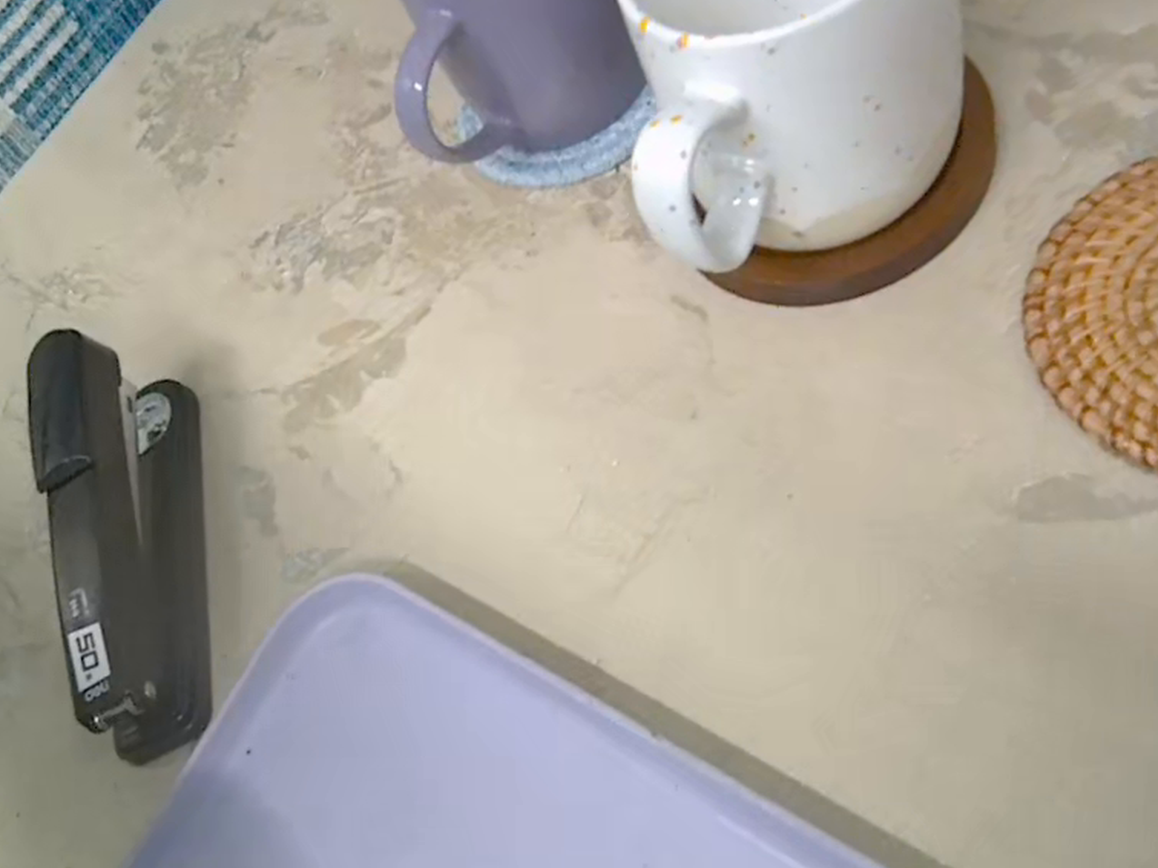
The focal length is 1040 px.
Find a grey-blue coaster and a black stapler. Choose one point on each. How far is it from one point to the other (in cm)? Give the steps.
Grey-blue coaster: pixel (559, 160), depth ≈ 41.7 cm
Black stapler: pixel (118, 551), depth ≈ 36.8 cm
Gap across the image ≈ 21.3 cm
Depth gap = 41.7 - 36.8 = 4.9 cm
Distance = sqrt(gap across the image^2 + depth gap^2) = sqrt(21.3^2 + 4.9^2) = 21.9 cm
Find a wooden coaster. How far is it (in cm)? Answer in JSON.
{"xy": [858, 270], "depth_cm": 32.7}
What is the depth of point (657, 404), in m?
0.347
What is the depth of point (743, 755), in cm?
28.2
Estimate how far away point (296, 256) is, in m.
0.464
